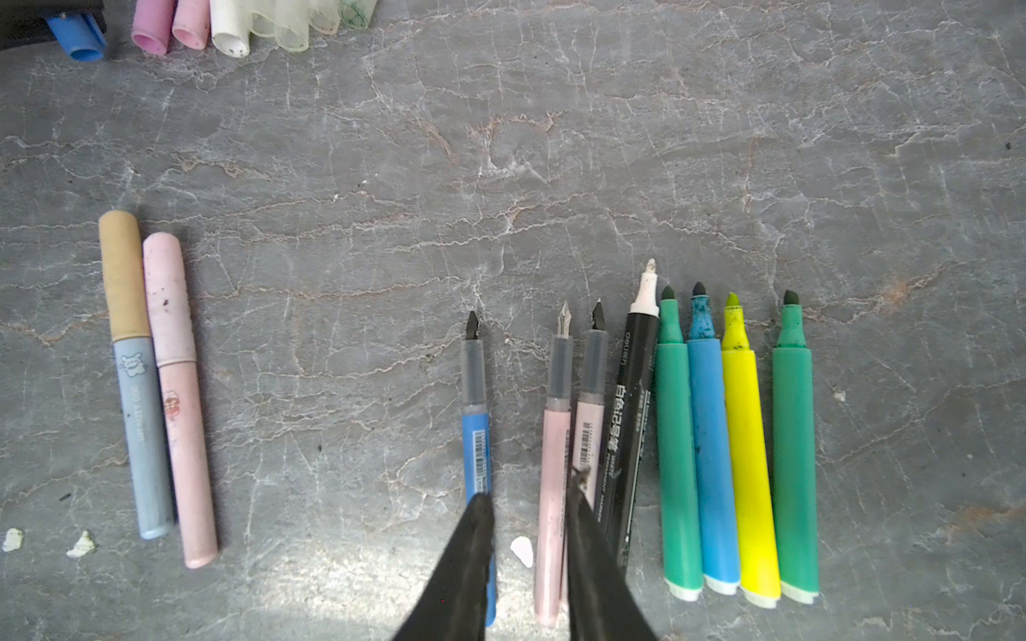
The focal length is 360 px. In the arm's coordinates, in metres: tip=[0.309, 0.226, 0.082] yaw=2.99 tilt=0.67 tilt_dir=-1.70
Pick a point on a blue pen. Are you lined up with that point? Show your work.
Blue pen: pixel (476, 389)
Going straight down, the gripper lands at: (525, 460)
Gap right in the picture ≈ -0.021 m
Gap up in the picture ≈ 0.030 m
Picture right, in the arm's axes = (cos(yaw), sin(yaw)) = (cos(2.99), sin(2.99)) = (-0.989, 0.151)
Picture up, in the arm's axes = (-sin(yaw), cos(yaw)) = (-0.151, -0.989)
Move = gap right × picture right + gap up × picture up = -0.021 × (-0.989, 0.151) + 0.030 × (-0.151, -0.989) = (0.016, -0.033) m
New position = tip + move = (0.309, 0.226) + (0.016, -0.033) = (0.325, 0.193) m
Distance to move = √(0.016² + (-0.033)²) = 0.037 m
Lined up (within 0.02 m)? 0.037 ≥ 0.02, so no
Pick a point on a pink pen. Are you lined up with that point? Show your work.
Pink pen: pixel (560, 410)
Going straight down, the gripper lands at: (525, 460)
Gap right in the picture ≈ 0.016 m
Gap up in the picture ≈ 0.021 m
Picture right, in the arm's axes = (cos(yaw), sin(yaw)) = (cos(2.99), sin(2.99)) = (-0.989, 0.151)
Picture up, in the arm's axes = (-sin(yaw), cos(yaw)) = (-0.151, -0.989)
Move = gap right × picture right + gap up × picture up = 0.016 × (-0.989, 0.151) + 0.021 × (-0.151, -0.989) = (-0.019, -0.018) m
New position = tip + move = (0.309, 0.226) + (-0.019, -0.018) = (0.290, 0.208) m
Distance to move = √((-0.019)² + (-0.018)²) = 0.026 m
Lined up (within 0.02 m)? 0.026 ≥ 0.02, so no
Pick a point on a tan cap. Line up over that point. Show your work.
Tan cap: pixel (123, 278)
Going straight down, the gripper lands at: (525, 460)
Gap right in the picture ≈ -0.180 m
Gap up in the picture ≈ 0.077 m
Picture right, in the arm's axes = (cos(yaw), sin(yaw)) = (cos(2.99), sin(2.99)) = (-0.989, 0.151)
Picture up, in the arm's axes = (-sin(yaw), cos(yaw)) = (-0.151, -0.989)
Move = gap right × picture right + gap up × picture up = -0.180 × (-0.989, 0.151) + 0.077 × (-0.151, -0.989) = (0.166, -0.103) m
New position = tip + move = (0.309, 0.226) + (0.166, -0.103) = (0.475, 0.123) m
Distance to move = √(0.166² + (-0.103)²) = 0.195 m
Already lined up (within 0.02 m)? 0.195 ≥ 0.02, so no
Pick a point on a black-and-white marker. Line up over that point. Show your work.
Black-and-white marker: pixel (629, 410)
Going straight down, the gripper lands at: (525, 460)
Gap right in the picture ≈ 0.045 m
Gap up in the picture ≈ 0.021 m
Picture right, in the arm's axes = (cos(yaw), sin(yaw)) = (cos(2.99), sin(2.99)) = (-0.989, 0.151)
Picture up, in the arm's axes = (-sin(yaw), cos(yaw)) = (-0.151, -0.989)
Move = gap right × picture right + gap up × picture up = 0.045 × (-0.989, 0.151) + 0.021 × (-0.151, -0.989) = (-0.048, -0.014) m
New position = tip + move = (0.309, 0.226) + (-0.048, -0.014) = (0.261, 0.212) m
Distance to move = √((-0.048)² + (-0.014)²) = 0.050 m
Already lined up (within 0.02 m)? 0.050 ≥ 0.02, so no
